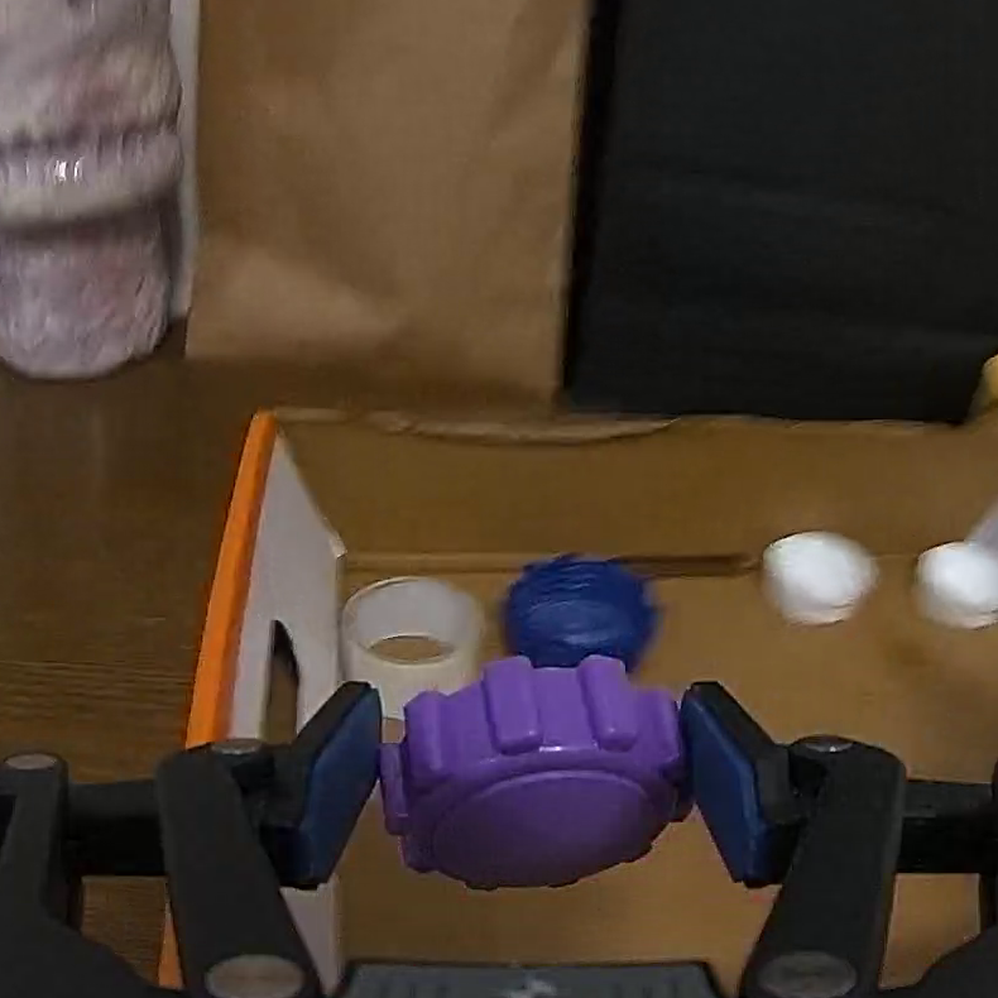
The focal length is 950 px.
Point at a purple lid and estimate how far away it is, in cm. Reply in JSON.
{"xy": [536, 773], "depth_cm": 12.8}
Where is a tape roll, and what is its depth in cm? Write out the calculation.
Location: (416, 613)
Endpoints: (344, 671), (478, 606)
Size in pixels = √((478 − 344)² + (671 − 606)²) = 149 px
Actual size ≈ 5.0 cm
Distance = focal length × actual size / size in pixels = 950 × 5.0 / 149 = 31.9 cm
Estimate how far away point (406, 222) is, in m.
0.472
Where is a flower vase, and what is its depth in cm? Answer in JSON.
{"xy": [58, 43], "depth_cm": 36.7}
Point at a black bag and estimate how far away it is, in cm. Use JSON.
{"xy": [844, 25], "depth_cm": 39.5}
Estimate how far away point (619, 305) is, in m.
0.468
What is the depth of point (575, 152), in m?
0.461
